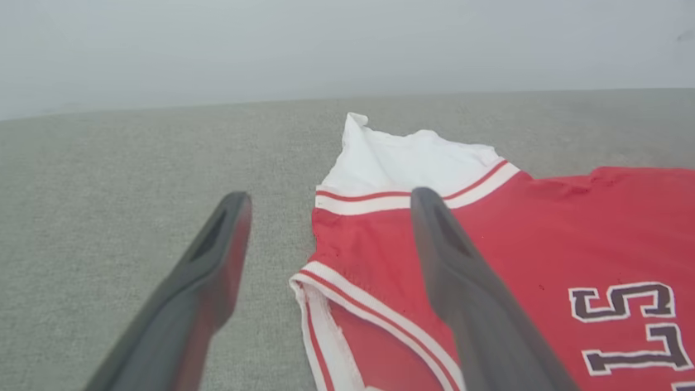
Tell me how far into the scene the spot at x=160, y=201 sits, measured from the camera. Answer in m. About 0.302 m.
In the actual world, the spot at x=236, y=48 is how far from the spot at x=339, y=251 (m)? About 0.448 m.
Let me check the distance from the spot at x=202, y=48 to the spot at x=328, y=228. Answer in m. About 0.440 m.
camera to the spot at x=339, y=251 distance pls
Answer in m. About 0.263 m.
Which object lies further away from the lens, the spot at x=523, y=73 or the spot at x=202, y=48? The spot at x=523, y=73.
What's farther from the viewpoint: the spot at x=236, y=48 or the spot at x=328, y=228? The spot at x=236, y=48.
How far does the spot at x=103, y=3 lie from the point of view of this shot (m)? About 0.531 m.
